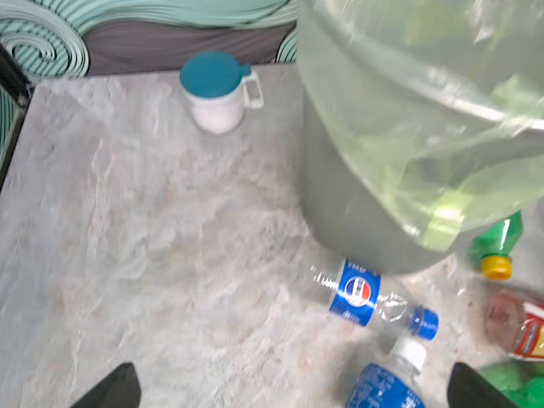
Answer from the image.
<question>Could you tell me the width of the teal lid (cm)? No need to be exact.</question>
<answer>Around 9 centimeters.</answer>
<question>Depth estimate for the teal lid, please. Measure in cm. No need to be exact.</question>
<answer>Around 45 centimeters.</answer>
